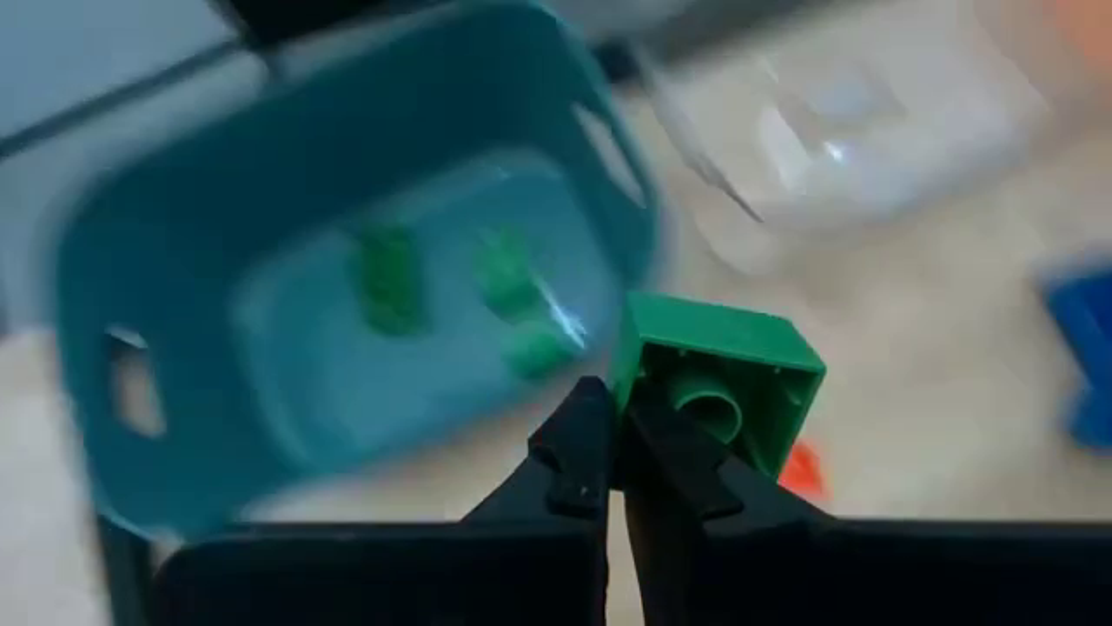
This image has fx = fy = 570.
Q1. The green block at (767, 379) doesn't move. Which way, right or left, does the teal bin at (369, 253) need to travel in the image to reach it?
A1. Right

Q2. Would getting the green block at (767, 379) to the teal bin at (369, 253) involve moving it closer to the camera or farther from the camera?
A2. Farther

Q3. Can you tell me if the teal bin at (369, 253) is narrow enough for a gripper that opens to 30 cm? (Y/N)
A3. Y

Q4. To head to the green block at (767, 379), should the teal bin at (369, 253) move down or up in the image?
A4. Down

